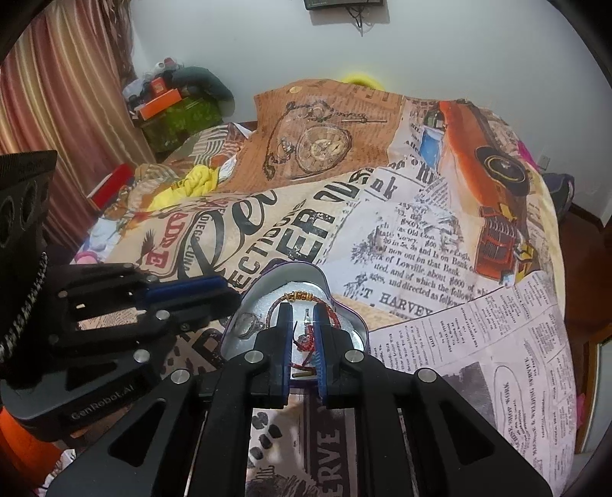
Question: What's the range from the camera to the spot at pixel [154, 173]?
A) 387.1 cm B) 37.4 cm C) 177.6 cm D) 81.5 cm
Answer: D

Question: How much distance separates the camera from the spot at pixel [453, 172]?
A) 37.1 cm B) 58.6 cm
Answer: A

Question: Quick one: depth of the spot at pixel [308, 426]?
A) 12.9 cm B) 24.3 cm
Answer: A

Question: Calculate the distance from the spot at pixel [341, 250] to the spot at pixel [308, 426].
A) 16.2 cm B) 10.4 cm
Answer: A

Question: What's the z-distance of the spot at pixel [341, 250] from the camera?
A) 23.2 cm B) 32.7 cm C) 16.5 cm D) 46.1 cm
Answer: A

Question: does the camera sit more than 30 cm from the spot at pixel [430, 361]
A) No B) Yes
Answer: A

